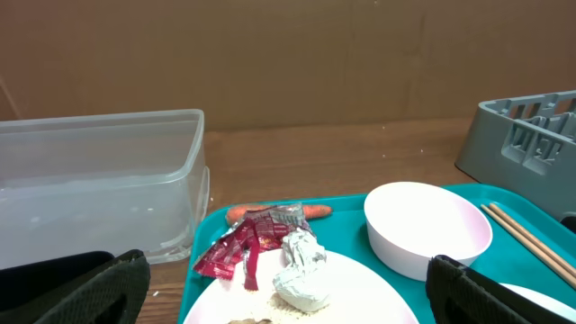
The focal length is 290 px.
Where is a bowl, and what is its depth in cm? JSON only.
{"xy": [425, 223], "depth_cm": 33.6}
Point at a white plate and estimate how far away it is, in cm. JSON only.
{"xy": [366, 298], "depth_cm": 25.6}
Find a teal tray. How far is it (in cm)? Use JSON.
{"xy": [507, 264], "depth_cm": 29.5}
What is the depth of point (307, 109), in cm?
60.8
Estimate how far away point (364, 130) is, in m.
0.600
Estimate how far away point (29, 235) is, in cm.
27.0
